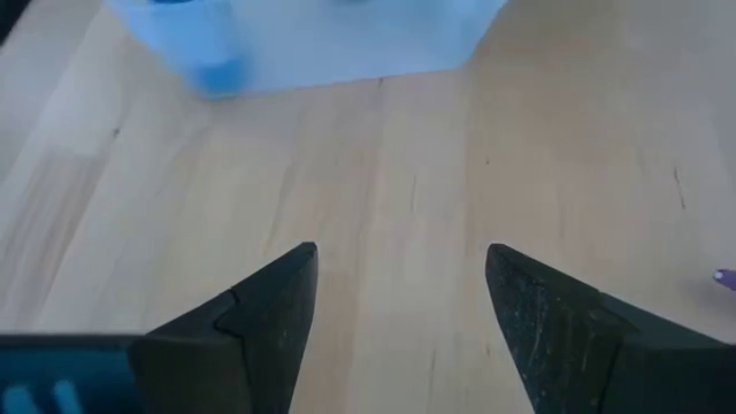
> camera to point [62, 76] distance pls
0.214 m
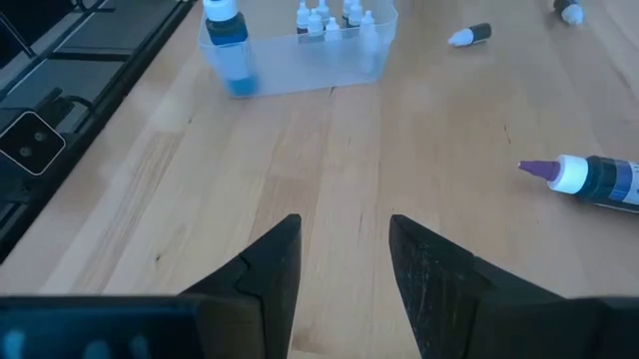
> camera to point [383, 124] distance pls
0.306 m
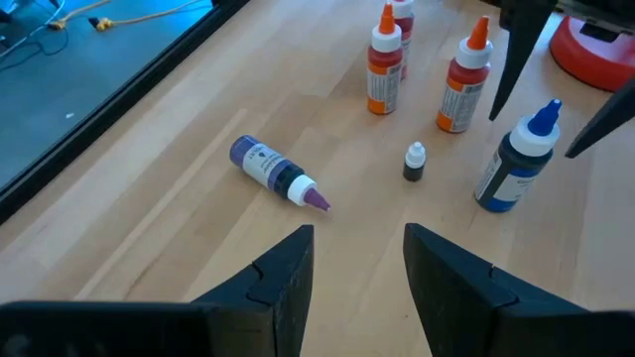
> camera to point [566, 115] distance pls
0.344 m
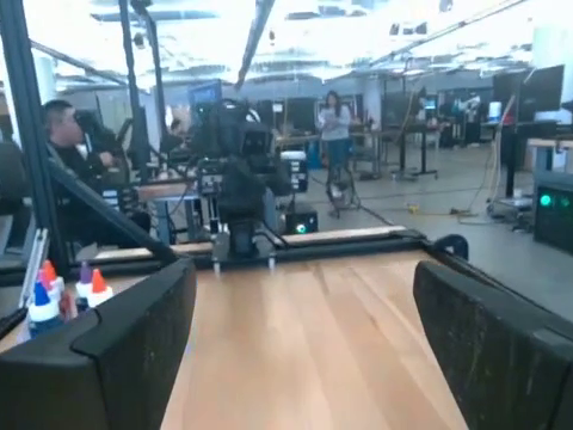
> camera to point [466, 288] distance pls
0.084 m
